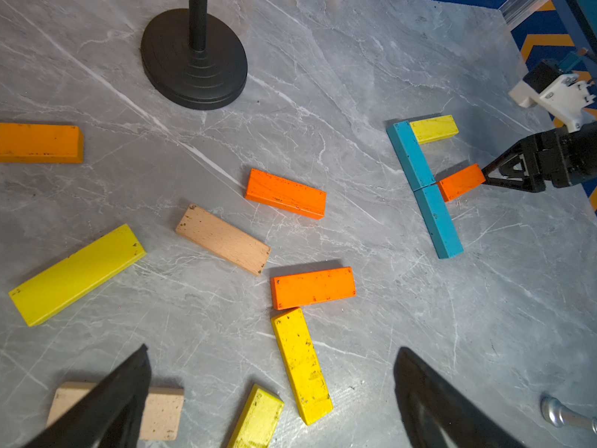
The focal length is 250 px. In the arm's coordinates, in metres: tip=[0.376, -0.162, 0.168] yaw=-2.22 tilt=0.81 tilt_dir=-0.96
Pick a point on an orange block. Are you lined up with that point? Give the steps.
Orange block: pixel (271, 190)
Going straight down, the gripper lands at: (226, 324)
Error right in the picture ≈ 0.038 m
Error up in the picture ≈ 0.125 m
Picture right, in the arm's axes = (cos(yaw), sin(yaw)) = (cos(-2.22), sin(-2.22)) = (-0.605, -0.797)
Picture up, in the arm's axes = (-sin(yaw), cos(yaw)) = (0.797, -0.605)
Move = error right · picture right + error up · picture up = 0.038 · (-0.605, -0.797) + 0.125 · (0.797, -0.605) = (0.077, -0.106) m
Goal = tip + move = (0.376, -0.162) + (0.077, -0.106) = (0.453, -0.268) m
Length of the move = √(0.077² + (-0.106)²) = 0.131 m
Lined up (within 0.02 m)? 0.131 ≥ 0.02, so no
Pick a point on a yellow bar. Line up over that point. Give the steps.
Yellow bar: pixel (44, 294)
Going straight down, the gripper lands at: (226, 324)
Error right in the picture ≈ -0.138 m
Error up in the picture ≈ 0.025 m
Picture right, in the arm's axes = (cos(yaw), sin(yaw)) = (cos(-2.22), sin(-2.22)) = (-0.605, -0.797)
Picture up, in the arm's axes = (-sin(yaw), cos(yaw)) = (0.797, -0.605)
Move = error right · picture right + error up · picture up = -0.138 · (-0.605, -0.797) + 0.025 · (0.797, -0.605) = (0.103, 0.095) m
Goal = tip + move = (0.376, -0.162) + (0.103, 0.095) = (0.479, -0.067) m
Length of the move = √(0.103² + 0.095²) = 0.140 m
Lined up to begin with (within 0.02 m)? 0.140 ≥ 0.02, so no
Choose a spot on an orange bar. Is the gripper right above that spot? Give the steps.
Orange bar: pixel (467, 179)
Going straight down, the gripper lands at: (226, 324)
Error right in the picture ≈ 0.332 m
Error up in the picture ≈ 0.176 m
Picture right, in the arm's axes = (cos(yaw), sin(yaw)) = (cos(-2.22), sin(-2.22)) = (-0.605, -0.797)
Picture up, in the arm's axes = (-sin(yaw), cos(yaw)) = (0.797, -0.605)
Move = error right · picture right + error up · picture up = 0.332 · (-0.605, -0.797) + 0.176 · (0.797, -0.605) = (-0.061, -0.371) m
Goal = tip + move = (0.376, -0.162) + (-0.061, -0.371) = (0.315, -0.533) m
Length of the move = √((-0.061)² + (-0.371)²) = 0.376 m
Lined up (within 0.02 m)? 0.376 ≥ 0.02, so no
